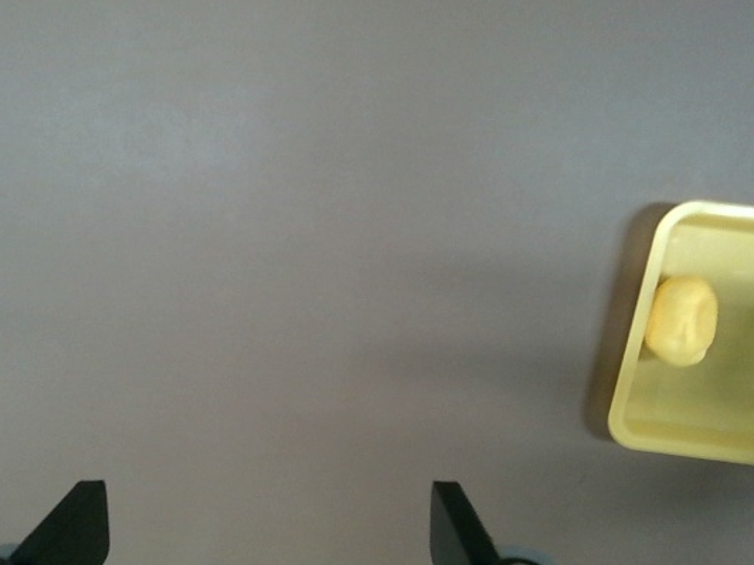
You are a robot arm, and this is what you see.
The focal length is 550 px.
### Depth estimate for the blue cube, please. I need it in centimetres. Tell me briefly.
There isn't a blue cube in this view.

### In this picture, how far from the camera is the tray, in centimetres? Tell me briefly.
About 58.9 centimeters.

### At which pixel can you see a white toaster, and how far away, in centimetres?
I don't see the white toaster anywhere in the frame.

